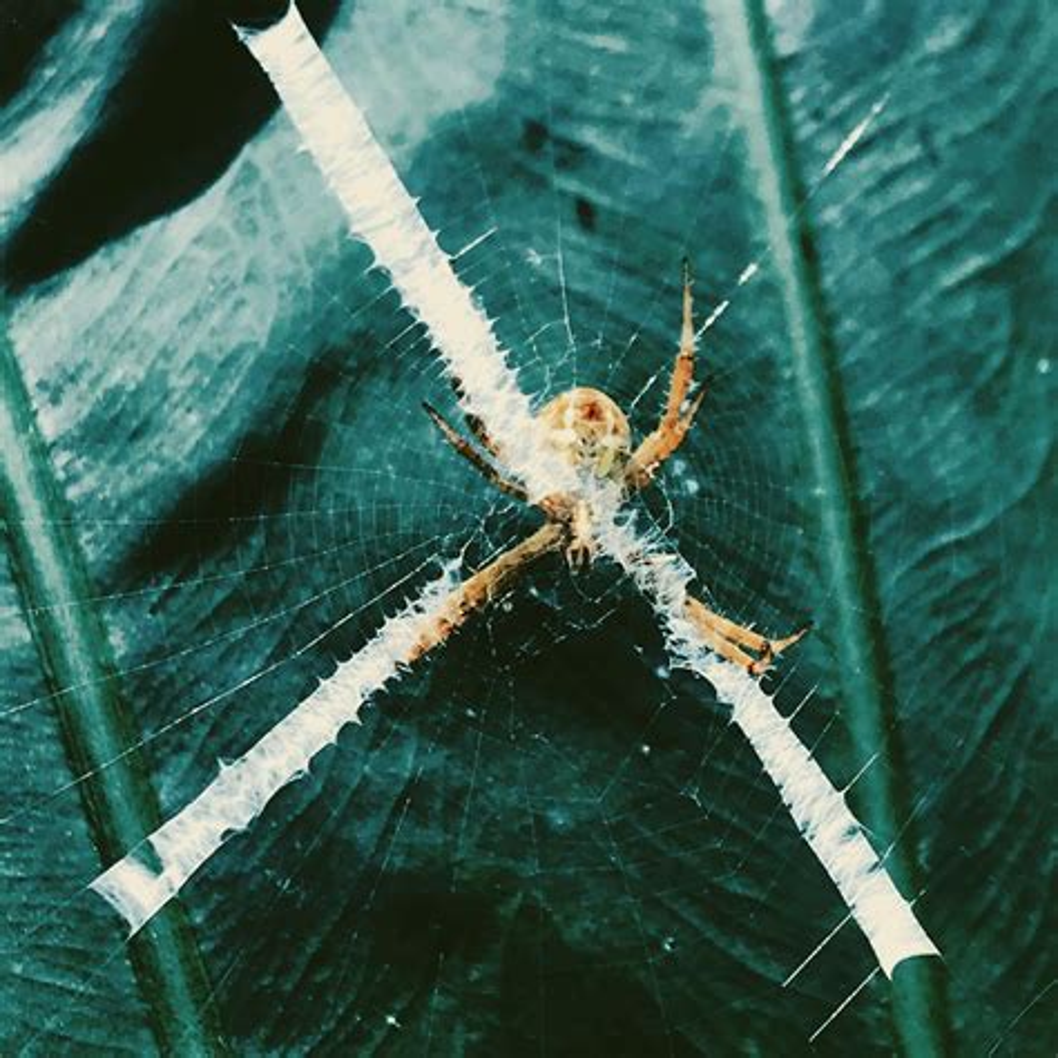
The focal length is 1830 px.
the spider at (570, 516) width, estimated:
0.027 m
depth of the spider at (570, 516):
0.120 m
